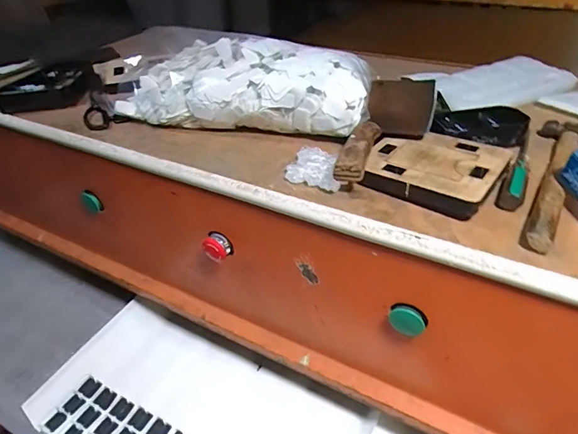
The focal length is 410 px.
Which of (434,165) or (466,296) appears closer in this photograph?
(466,296)

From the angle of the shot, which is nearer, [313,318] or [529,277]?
[529,277]

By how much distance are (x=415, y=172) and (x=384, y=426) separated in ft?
1.264

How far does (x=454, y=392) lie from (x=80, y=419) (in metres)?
0.561

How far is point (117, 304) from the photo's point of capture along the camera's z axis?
0.823m

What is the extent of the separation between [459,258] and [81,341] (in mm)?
659

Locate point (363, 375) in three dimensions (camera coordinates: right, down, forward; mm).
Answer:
(102, 216, 556)

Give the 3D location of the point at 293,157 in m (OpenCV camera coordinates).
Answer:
(0.005, -0.077, 0.529)

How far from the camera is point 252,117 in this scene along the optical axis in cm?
56.7

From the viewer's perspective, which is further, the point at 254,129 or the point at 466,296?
the point at 254,129

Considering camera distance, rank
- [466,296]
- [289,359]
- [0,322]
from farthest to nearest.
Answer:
1. [0,322]
2. [289,359]
3. [466,296]

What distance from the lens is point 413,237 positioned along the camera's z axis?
40.1 centimetres

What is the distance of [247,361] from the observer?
70.5cm

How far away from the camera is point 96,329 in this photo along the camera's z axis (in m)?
0.748

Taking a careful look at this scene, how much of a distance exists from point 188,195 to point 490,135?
15.87 inches

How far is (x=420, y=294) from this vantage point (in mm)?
440

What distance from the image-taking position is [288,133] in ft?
1.932

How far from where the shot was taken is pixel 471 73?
2.315 feet

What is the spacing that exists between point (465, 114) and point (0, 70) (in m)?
0.892

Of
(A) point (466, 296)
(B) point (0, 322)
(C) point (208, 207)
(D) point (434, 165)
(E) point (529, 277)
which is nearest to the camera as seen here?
(E) point (529, 277)

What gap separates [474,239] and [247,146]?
0.325m

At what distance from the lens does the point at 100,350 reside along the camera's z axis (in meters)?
0.720

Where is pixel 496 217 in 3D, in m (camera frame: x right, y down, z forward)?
(0.223, 0.001, 0.436)
